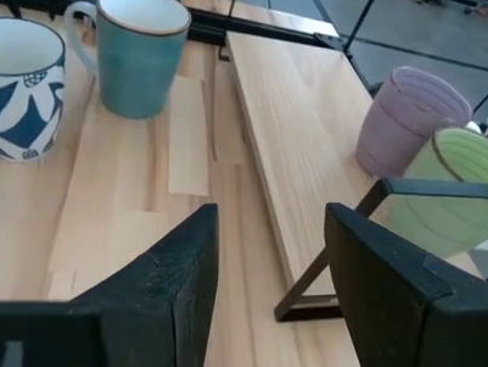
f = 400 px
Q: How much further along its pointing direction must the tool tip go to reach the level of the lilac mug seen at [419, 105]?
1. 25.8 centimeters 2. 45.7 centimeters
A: 1.
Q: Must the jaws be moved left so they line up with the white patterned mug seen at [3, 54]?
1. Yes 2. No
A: 1.
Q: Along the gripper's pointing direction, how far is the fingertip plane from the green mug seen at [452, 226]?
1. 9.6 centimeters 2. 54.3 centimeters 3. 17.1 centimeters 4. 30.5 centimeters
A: 3.
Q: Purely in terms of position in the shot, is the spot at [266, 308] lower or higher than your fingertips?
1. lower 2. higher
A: 1.
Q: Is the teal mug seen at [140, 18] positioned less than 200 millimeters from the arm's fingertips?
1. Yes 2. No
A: 2.
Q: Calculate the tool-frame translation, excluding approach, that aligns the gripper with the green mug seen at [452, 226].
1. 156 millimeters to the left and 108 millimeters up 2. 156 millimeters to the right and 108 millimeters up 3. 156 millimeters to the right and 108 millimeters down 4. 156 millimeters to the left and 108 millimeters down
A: 3.
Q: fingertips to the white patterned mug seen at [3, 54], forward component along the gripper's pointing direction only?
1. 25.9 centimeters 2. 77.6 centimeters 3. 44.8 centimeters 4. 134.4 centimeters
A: 1.
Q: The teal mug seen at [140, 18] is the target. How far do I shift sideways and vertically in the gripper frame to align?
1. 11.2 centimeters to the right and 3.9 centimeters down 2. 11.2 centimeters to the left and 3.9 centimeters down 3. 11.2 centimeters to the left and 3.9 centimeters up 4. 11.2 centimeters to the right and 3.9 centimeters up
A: 3.
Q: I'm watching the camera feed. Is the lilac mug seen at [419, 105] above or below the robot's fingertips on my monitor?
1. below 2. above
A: 2.
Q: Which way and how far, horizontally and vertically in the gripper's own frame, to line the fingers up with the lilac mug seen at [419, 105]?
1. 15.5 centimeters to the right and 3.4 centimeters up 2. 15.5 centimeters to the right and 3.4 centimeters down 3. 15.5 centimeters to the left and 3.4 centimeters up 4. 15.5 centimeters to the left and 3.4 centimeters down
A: 2.
